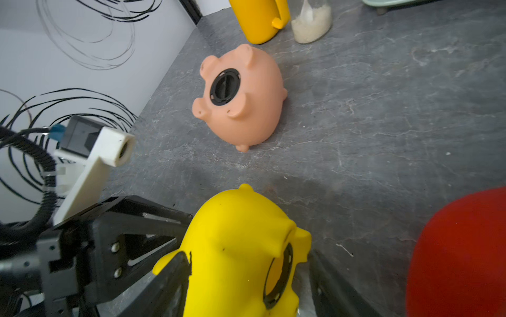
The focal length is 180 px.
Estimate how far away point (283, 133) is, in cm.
25.4
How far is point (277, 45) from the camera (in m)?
0.34
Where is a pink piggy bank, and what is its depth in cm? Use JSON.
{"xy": [246, 104], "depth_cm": 17.7}
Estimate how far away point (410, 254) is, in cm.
14.5
